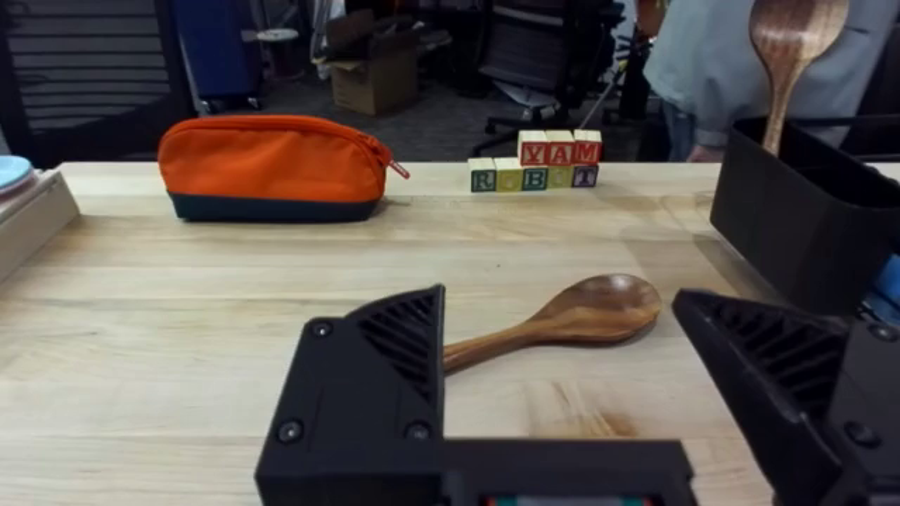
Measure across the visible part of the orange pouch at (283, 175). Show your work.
Actual size ≈ 10.7 cm
Endpoints: (283, 115), (283, 221)
Size in pixels = 221 − 115 = 106 px
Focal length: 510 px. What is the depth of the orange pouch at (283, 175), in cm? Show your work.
Depth = focal length × actual size / size in pixels = 510 × 10.7 / 106 = 51.5 cm
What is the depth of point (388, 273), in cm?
47.6
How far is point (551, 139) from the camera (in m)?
0.58
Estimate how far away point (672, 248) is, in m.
0.51
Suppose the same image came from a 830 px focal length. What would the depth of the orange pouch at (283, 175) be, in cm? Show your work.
Depth = focal length × actual size / size in pixels = 830 × 10.7 / 106 = 83.8 cm
